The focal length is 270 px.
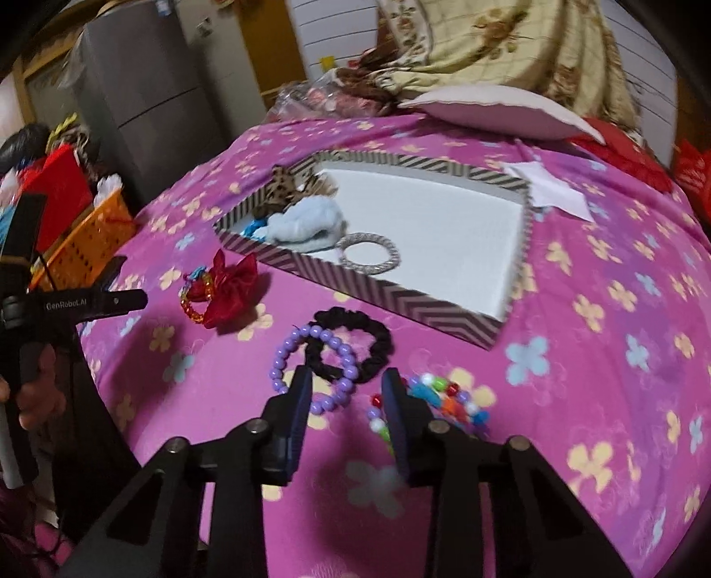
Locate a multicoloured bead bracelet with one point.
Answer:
(445,400)

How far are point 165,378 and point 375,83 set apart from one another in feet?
3.299

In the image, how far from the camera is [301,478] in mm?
146

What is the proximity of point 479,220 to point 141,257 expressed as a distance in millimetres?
529

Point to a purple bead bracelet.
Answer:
(316, 369)

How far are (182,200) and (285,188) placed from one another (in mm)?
414

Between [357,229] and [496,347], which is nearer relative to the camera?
[496,347]

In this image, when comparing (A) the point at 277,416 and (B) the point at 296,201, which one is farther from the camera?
(B) the point at 296,201

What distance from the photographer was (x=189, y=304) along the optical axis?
0.874 ft

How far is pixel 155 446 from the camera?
0.557ft

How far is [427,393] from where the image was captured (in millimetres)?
157

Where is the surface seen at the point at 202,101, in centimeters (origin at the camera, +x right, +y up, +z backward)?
(-75.7, 109.5, -101.7)

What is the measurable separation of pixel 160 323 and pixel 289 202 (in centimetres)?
20.4

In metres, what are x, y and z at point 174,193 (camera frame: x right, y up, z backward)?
(-0.458, 0.302, -0.592)

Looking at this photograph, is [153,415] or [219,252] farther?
[219,252]

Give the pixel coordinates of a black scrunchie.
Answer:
(356, 347)

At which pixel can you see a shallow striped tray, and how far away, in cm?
[400, 296], 18.7 cm

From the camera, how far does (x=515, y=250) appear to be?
0.214m

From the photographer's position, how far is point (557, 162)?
329 millimetres

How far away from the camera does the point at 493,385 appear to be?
158mm

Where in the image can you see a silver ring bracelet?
[370, 256]

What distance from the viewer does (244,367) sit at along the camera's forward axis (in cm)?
20.9
